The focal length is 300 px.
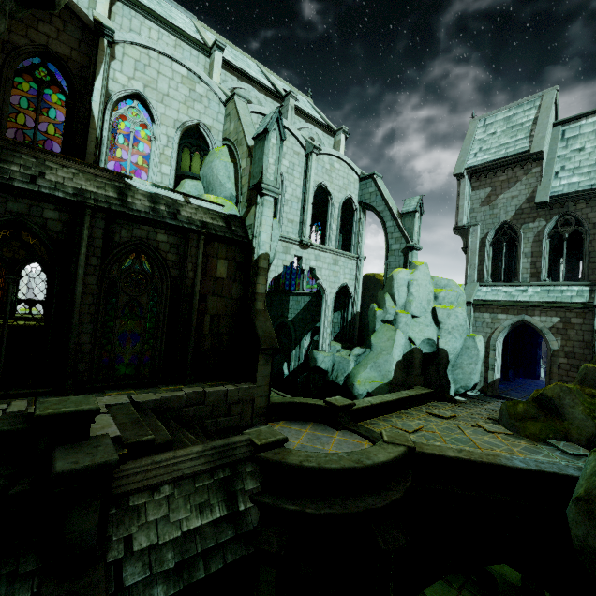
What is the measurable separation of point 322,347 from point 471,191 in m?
16.2

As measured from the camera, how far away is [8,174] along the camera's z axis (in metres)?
8.30

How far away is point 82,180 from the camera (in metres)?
9.74

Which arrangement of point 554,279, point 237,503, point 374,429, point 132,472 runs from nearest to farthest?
point 132,472 < point 237,503 < point 374,429 < point 554,279

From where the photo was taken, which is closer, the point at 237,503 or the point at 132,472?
the point at 132,472

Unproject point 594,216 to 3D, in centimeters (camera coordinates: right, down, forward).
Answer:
(1710, -473, 1724)

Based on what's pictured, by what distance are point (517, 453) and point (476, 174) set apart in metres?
19.4

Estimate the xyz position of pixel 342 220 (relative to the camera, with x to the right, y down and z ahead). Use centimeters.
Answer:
(372, -650, 2514)

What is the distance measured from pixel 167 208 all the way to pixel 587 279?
2239 centimetres

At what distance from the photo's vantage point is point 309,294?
27387 mm

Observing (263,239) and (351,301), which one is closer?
(263,239)

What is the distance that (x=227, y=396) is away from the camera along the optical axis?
10745 mm

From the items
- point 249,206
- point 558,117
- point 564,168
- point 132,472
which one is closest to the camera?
point 132,472

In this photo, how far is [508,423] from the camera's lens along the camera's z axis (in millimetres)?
13519

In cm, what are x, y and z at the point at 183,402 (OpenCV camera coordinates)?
(-375, 341, 980)

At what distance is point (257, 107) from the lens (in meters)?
17.6

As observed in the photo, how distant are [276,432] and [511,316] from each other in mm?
18144

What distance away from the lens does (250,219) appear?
1306 centimetres

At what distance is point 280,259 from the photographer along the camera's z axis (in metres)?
18.8

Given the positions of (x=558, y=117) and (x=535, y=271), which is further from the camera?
(x=558, y=117)

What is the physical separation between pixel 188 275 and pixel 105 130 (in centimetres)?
777

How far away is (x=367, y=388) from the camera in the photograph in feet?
57.7

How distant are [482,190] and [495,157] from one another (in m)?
2.22
